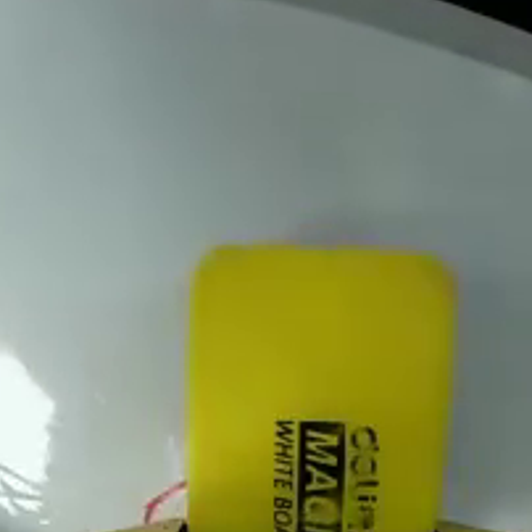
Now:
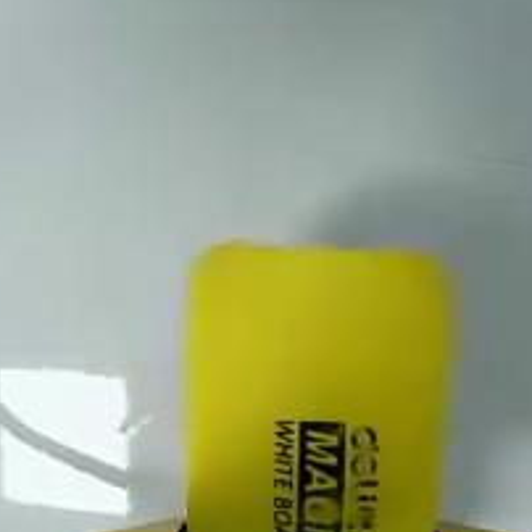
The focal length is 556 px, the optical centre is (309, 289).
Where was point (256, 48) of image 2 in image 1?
out of view
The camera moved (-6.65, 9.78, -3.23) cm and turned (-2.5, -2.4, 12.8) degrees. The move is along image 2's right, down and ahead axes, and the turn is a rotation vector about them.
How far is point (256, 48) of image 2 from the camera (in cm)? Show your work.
Match in image 1: out of view, so can't triangulate
Depth by eye ≈ 17.1 cm
